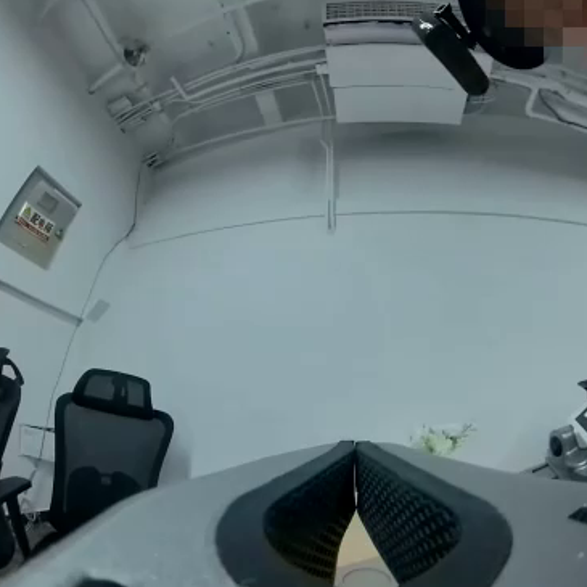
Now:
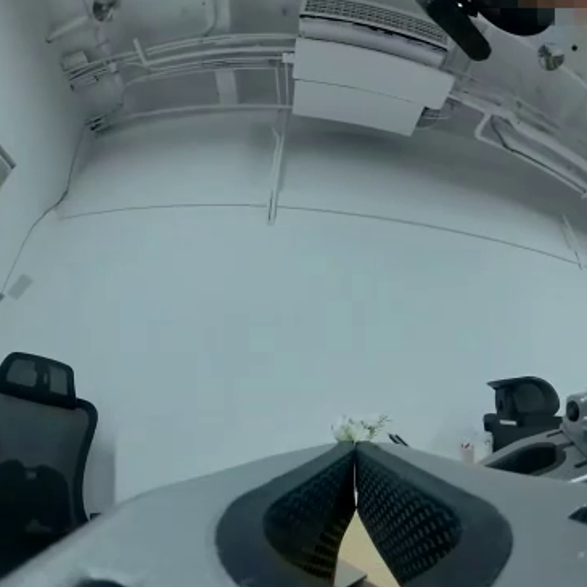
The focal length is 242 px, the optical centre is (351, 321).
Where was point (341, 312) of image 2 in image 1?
[412, 315]
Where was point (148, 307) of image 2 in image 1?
[220, 323]
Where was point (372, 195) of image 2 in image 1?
[430, 190]
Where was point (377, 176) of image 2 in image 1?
[432, 170]
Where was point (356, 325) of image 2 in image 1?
[428, 327]
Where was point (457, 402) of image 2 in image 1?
[543, 403]
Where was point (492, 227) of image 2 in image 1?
[562, 208]
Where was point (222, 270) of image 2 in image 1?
[288, 282]
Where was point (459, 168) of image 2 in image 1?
[515, 150]
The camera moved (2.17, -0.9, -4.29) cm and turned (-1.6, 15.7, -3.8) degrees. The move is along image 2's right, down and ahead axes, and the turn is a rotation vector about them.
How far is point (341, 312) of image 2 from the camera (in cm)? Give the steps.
Same point in image 1: (412, 315)
Lens distortion: small
Corrected for the turn = (412, 315) rotated by (1.6, -15.7, 3.8) degrees = (345, 310)
Parallax in x = 345 − 341 = 4 px, too small to triangulate
Depth ≈ 118.4 cm
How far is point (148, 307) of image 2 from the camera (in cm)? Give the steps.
Same point in image 1: (220, 323)
Lens distortion: too large to triangulate
Depth ≈ 100.2 cm
